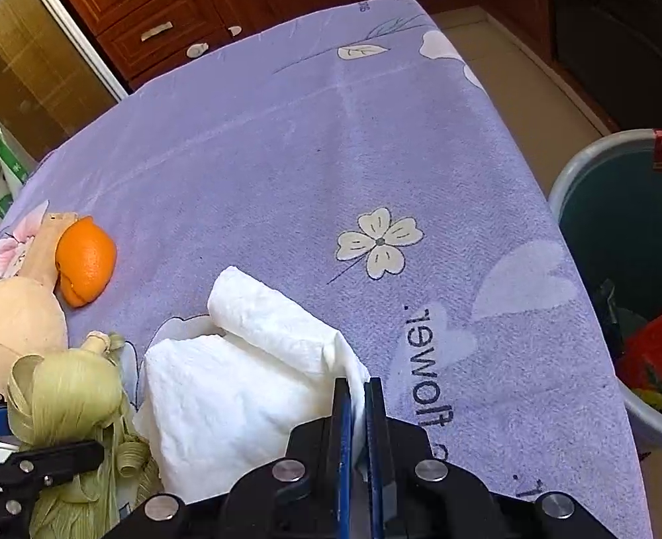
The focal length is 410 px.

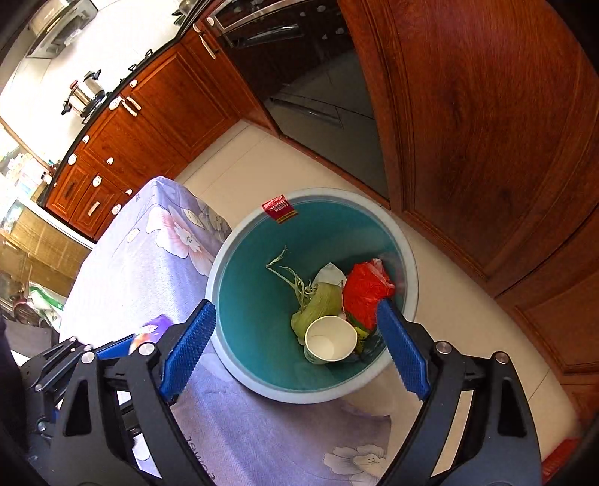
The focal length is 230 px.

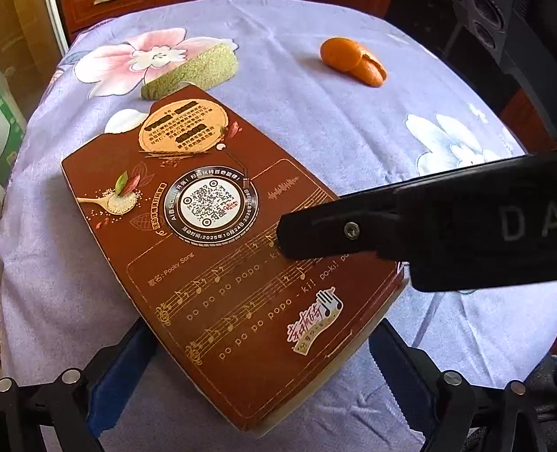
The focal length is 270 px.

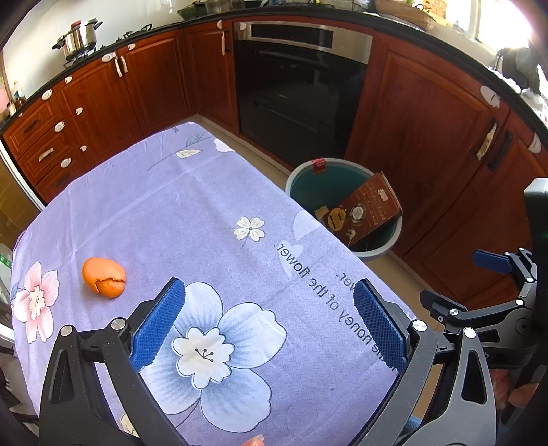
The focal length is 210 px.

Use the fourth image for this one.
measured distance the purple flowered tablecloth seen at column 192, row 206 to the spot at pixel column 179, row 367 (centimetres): 21
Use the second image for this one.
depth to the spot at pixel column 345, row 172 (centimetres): 69
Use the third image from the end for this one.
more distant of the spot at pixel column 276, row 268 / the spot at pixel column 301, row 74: spot at pixel column 301, row 74
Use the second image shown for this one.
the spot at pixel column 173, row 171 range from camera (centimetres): 121
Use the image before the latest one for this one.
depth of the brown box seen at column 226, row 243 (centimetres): 11
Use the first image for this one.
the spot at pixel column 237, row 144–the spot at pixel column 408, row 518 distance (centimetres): 28
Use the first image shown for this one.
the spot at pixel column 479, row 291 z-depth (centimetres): 16
